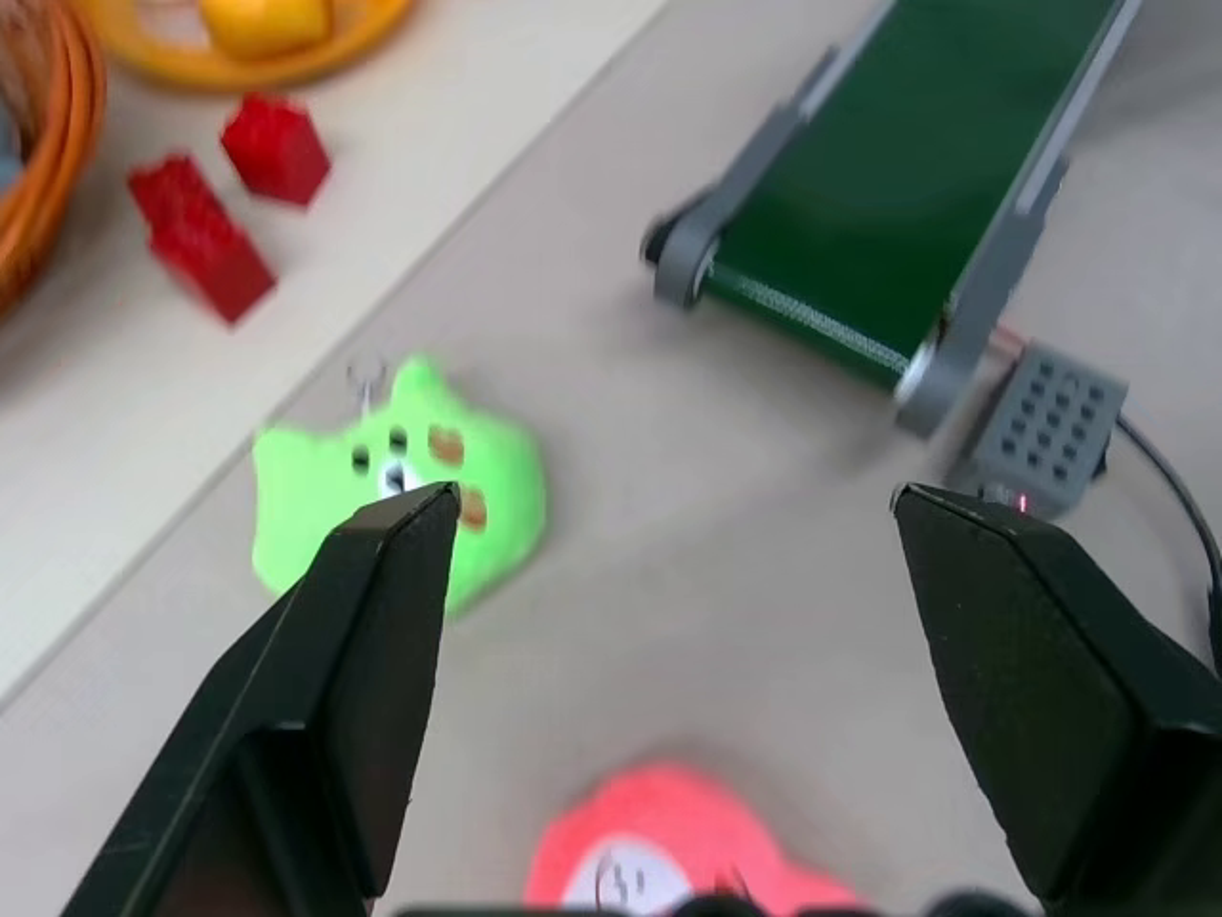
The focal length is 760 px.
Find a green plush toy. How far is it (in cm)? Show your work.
Pixel: (426, 438)
Edges: (258, 483), (544, 488)
Size in the image = sqrt((544 - 258)**2 + (488 - 483)**2) = 286 px
Physical size ~ 9.8 cm
Depth = focal length * physical size / size in the image = 760 * 9.8 / 286 = 26.0 cm
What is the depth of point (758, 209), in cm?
27.0
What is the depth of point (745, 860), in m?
0.199
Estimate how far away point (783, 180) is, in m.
0.275
